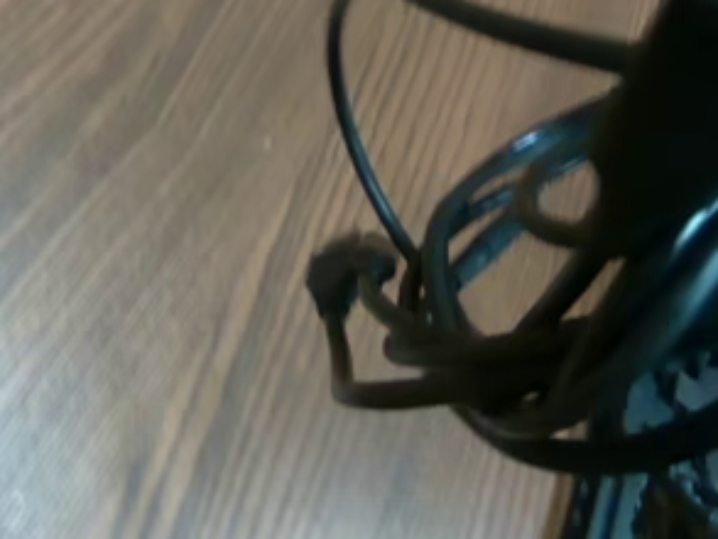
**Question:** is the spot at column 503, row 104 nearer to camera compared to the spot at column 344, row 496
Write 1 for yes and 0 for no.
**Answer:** 0

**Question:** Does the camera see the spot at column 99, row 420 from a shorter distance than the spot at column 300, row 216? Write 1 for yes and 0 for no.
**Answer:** 1

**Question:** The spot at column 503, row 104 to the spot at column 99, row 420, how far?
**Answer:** 0.299 metres.

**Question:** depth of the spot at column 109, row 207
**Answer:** 0.338 metres.

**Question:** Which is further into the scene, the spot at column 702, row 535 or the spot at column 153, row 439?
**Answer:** The spot at column 153, row 439.

